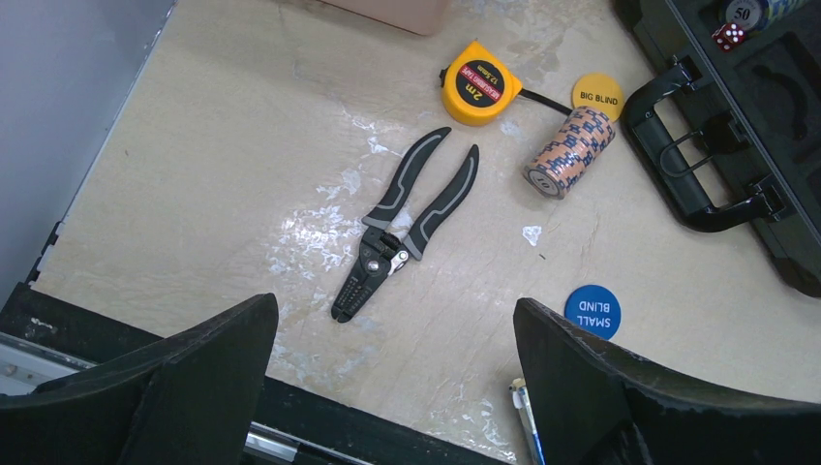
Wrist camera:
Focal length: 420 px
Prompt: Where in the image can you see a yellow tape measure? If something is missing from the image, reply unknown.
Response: column 480, row 82

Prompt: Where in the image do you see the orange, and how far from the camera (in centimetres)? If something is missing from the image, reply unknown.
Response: unknown

